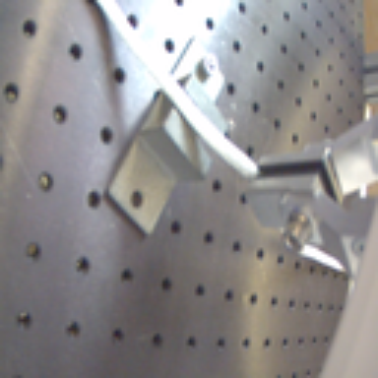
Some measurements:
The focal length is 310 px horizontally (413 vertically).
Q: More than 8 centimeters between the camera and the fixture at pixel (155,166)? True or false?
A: true
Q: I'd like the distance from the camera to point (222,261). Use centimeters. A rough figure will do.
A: 20
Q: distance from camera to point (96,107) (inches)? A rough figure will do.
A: 6
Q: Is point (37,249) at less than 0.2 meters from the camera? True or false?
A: true
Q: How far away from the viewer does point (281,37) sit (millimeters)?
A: 238
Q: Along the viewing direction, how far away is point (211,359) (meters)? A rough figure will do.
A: 0.20
